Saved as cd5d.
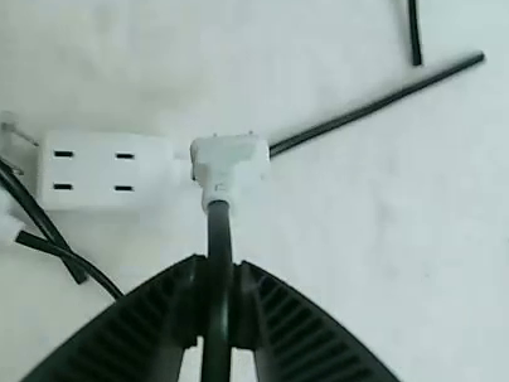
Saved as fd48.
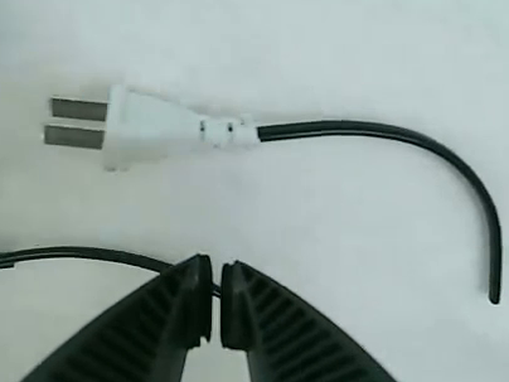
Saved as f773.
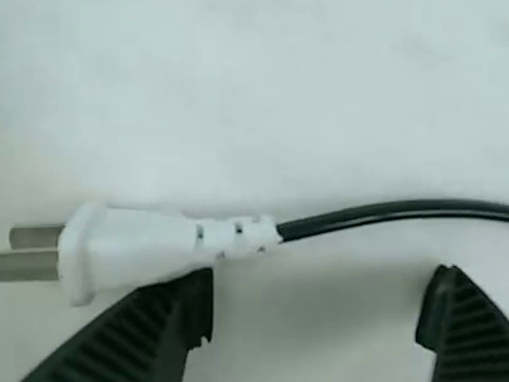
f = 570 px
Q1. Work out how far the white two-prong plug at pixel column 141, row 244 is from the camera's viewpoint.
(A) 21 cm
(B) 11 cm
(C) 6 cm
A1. B

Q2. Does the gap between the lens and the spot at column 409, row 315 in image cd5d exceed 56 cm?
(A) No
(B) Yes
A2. A

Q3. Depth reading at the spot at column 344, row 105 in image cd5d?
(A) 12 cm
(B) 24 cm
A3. B

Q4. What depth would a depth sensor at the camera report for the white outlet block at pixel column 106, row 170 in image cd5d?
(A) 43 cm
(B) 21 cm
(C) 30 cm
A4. B

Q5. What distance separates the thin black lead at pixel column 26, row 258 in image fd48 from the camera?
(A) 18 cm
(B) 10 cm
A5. A

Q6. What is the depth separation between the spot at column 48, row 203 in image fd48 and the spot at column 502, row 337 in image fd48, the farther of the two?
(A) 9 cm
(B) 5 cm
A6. B

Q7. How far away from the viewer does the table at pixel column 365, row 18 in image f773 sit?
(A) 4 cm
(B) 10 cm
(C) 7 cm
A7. B

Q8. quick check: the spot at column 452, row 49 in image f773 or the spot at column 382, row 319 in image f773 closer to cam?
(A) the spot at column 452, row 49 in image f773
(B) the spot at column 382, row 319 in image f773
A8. A

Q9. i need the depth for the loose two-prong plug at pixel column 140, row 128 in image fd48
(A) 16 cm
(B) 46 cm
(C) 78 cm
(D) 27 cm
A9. A

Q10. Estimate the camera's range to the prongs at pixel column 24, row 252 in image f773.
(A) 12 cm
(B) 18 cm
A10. A

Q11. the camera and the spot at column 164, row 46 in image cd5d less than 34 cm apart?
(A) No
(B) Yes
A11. B

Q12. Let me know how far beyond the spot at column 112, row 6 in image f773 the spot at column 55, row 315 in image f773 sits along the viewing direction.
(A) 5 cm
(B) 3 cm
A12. B

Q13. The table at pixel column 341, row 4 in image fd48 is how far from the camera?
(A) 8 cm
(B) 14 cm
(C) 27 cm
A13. B

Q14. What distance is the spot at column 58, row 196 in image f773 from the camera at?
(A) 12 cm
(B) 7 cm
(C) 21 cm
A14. A

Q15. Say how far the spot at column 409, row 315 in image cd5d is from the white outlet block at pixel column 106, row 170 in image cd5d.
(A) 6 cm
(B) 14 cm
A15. B

